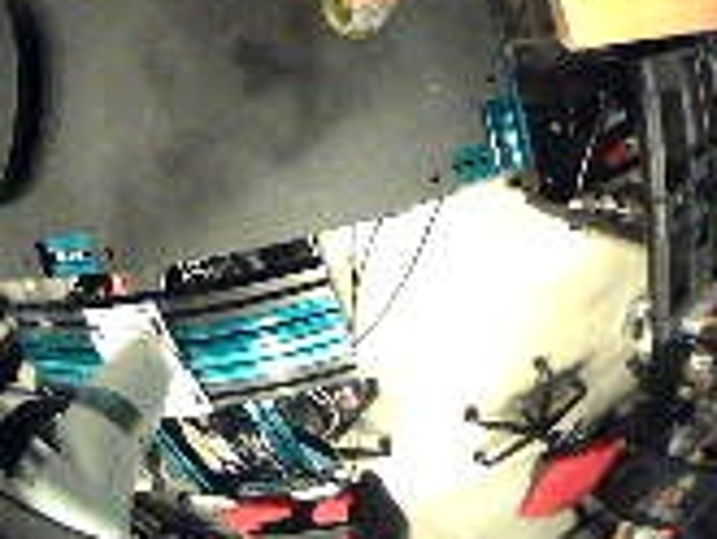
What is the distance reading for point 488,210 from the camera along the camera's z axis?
130.4cm

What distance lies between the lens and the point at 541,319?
5.171 feet

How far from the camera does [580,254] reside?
4.837 feet

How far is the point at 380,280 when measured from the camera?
1.349m

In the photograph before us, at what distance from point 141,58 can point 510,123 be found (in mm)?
422

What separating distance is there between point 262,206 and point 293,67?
140 millimetres

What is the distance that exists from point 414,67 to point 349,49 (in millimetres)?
71

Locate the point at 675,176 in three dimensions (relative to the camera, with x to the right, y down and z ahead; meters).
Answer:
(0.495, -0.089, 0.374)

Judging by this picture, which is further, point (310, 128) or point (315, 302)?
point (315, 302)

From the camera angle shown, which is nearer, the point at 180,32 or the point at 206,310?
the point at 180,32

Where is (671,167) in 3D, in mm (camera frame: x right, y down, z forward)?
(485, -103, 371)

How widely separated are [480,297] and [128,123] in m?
1.423

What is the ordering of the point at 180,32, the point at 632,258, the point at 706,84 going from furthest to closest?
1. the point at 632,258
2. the point at 706,84
3. the point at 180,32

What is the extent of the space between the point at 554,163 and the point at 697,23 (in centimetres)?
74.1

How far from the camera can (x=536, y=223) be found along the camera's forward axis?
1.359 metres

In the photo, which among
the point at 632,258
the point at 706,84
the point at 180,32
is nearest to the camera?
the point at 180,32

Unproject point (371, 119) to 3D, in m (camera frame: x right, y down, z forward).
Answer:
(0.011, -0.144, 0.306)

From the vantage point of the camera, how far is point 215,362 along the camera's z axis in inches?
19.94

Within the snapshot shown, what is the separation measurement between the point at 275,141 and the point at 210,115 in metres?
0.071

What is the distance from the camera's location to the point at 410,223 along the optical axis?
4.181 feet

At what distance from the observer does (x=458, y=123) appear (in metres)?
0.316

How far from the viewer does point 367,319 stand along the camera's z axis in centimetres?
141.0

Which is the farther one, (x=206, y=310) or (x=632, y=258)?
(x=632, y=258)
